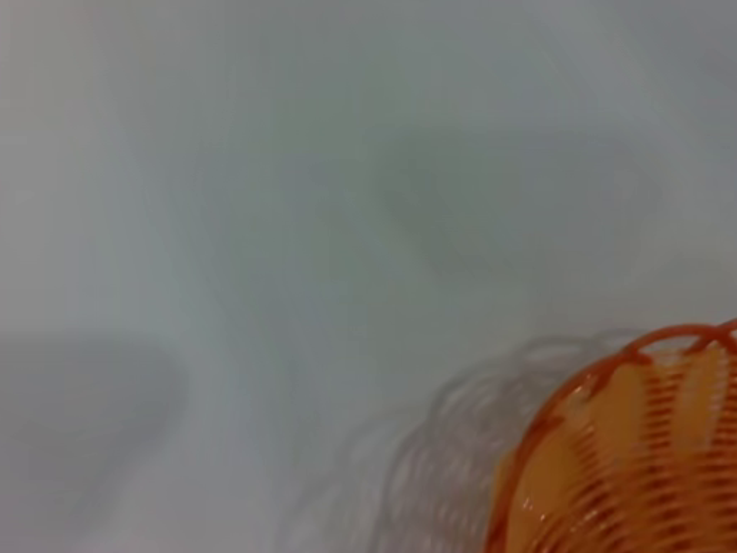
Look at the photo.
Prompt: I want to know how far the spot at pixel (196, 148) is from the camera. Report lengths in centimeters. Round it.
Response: 26 centimeters.

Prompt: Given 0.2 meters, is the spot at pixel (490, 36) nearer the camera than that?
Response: Nope.

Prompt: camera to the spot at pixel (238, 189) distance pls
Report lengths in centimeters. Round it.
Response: 26 centimeters.

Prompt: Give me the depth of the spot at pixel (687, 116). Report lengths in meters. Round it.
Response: 0.34 meters.

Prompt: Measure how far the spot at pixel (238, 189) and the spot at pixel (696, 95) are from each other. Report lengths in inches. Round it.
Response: 7 inches.

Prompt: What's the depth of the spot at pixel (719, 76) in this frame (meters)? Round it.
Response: 0.35 meters.

